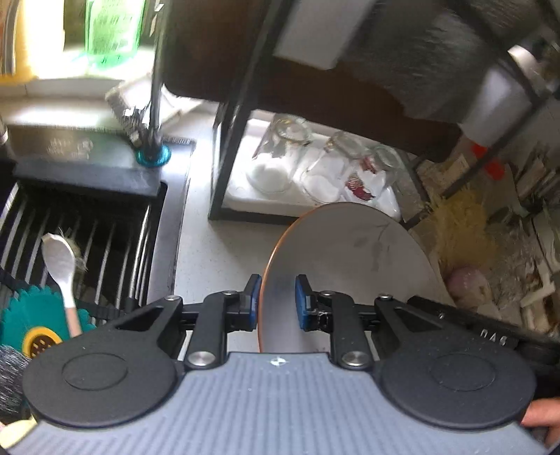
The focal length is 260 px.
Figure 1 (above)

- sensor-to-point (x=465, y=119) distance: 215 mm
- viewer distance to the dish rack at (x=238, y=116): 168 mm
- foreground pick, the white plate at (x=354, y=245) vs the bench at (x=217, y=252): the white plate
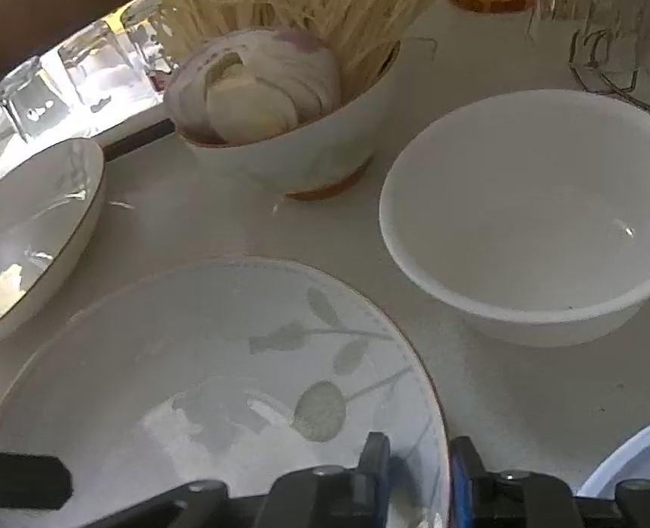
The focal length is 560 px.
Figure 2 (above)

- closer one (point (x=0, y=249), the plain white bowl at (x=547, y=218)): the plain white bowl at (x=547, y=218)
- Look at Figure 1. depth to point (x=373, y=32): 129 mm
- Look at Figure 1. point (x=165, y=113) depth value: 294 mm
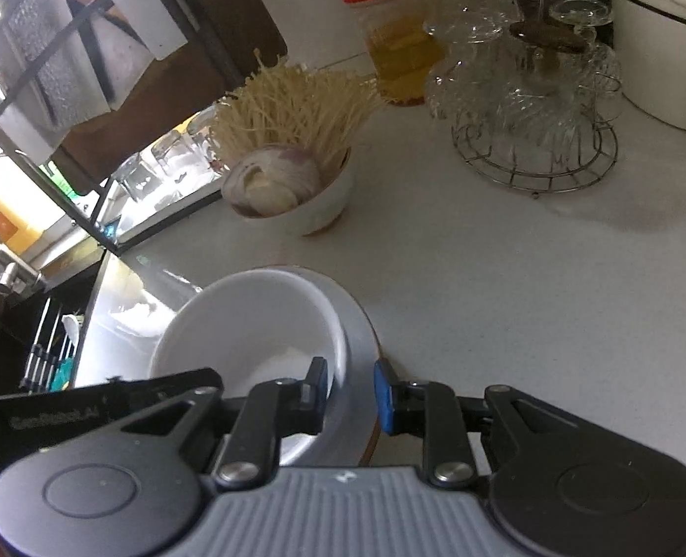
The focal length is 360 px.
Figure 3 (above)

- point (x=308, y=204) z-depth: 265 mm
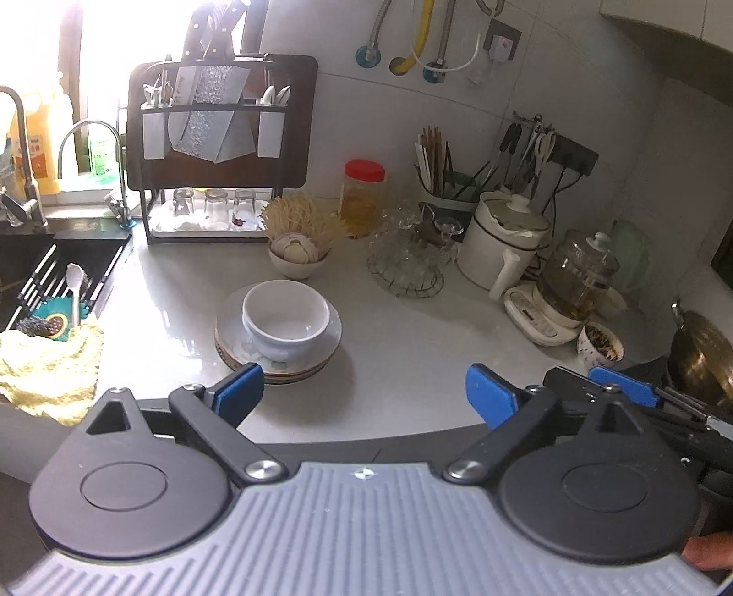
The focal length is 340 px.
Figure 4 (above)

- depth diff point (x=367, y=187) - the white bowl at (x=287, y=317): 213 mm
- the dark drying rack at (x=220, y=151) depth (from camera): 566 mm
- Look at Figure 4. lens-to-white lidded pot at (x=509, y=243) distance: 671 mm
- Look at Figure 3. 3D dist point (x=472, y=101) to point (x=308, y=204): 148 mm
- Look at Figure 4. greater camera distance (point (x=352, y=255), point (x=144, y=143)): point (x=352, y=255)
